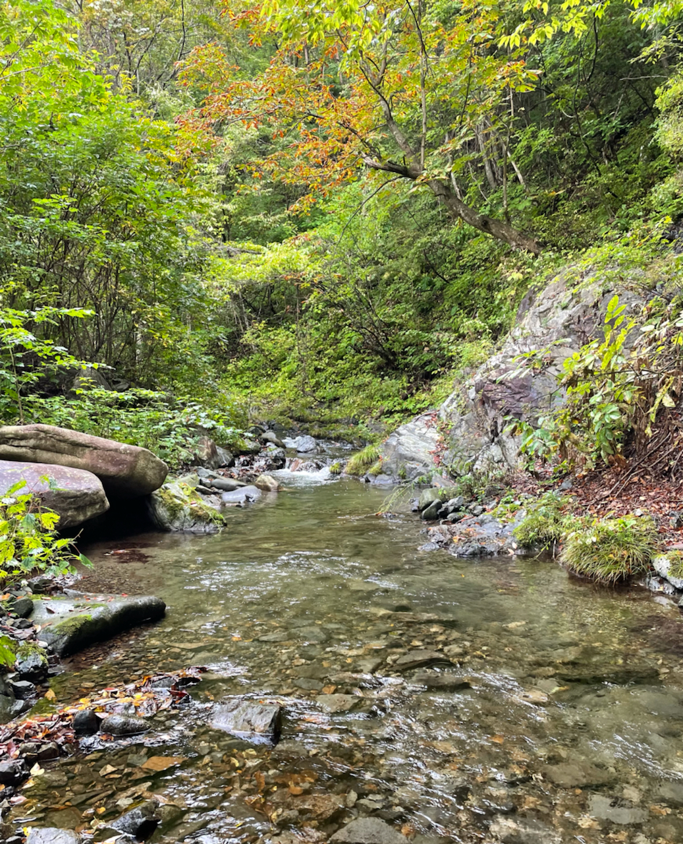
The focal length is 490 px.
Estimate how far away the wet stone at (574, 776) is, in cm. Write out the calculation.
Endpoints: (542, 774), (614, 774)
Physical size ≈ 33.6 cm
Apparent size = 614 − 542 = 72 px
Distance from the camera = focal length × physical size ÷ apparent size = 490 × 33.6 ÷ 72 = 228.7 cm
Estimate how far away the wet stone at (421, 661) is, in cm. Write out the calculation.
Endpoints: (393, 665), (448, 657)
Physical size ≈ 39.2 cm
Apparent size = √((448 − 393)² + (665 − 657)²) = 56 px
Distance from the camera = focal length × physical size ÷ apparent size = 490 × 39.2 ÷ 56 = 343.0 cm
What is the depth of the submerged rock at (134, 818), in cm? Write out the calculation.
Endpoints: (116, 830), (157, 802)
Physical size ≈ 20.0 cm
Apparent size = √((157 − 116)² + (830 − 802)²) = 50 px
Distance from the camera = focal length × physical size ÷ apparent size = 490 × 20.0 ÷ 50 = 196.0 cm
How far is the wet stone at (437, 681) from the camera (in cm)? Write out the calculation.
Endpoints: (411, 677), (469, 686)
Physical size ≈ 37.7 cm
Apparent size = √((469 − 411)² + (686 − 677)²) = 59 px
Distance from the camera = focal length × physical size ÷ apparent size = 490 × 37.7 ÷ 59 = 313.1 cm
